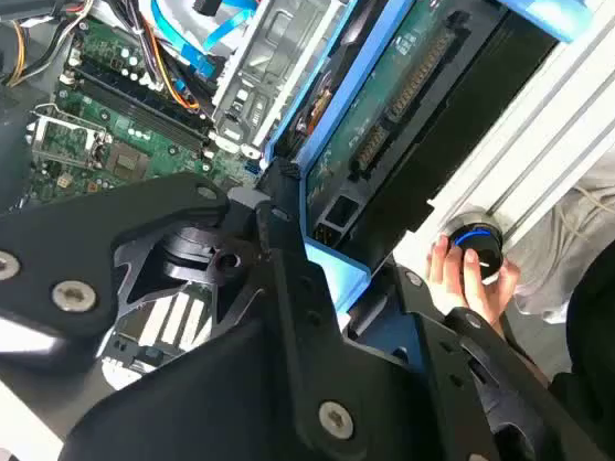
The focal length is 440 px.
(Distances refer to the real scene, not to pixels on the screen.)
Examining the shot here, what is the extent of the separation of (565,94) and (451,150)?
0.426 m

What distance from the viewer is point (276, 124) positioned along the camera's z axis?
30.8 centimetres

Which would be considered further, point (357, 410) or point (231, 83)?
point (231, 83)

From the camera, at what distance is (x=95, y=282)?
0.068 meters

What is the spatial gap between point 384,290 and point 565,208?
783mm

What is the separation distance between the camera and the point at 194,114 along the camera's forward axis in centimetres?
42.5

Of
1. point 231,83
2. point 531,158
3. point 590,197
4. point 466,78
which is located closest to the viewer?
point 466,78

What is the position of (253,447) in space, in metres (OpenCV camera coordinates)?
(-0.008, 0.030, 0.060)

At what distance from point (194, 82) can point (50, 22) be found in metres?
0.165

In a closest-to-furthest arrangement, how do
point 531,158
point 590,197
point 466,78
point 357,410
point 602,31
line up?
point 357,410
point 466,78
point 602,31
point 531,158
point 590,197

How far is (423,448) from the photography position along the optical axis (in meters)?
0.073

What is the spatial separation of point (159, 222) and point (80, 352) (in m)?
0.035

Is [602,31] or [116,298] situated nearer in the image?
[116,298]

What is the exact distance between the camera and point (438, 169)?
11.3cm

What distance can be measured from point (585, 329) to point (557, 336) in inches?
46.76

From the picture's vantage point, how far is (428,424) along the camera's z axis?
75mm

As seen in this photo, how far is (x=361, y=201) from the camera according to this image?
0.399 feet

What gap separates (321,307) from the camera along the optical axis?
0.083 m

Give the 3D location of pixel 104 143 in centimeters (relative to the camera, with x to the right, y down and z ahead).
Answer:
(-21.4, -9.1, 45.3)

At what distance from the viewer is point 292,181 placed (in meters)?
0.143

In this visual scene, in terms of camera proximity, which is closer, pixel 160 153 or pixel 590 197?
pixel 160 153

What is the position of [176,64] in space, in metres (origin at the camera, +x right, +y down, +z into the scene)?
(-0.112, -0.142, 0.368)

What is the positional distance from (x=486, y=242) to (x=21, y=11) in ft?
1.557
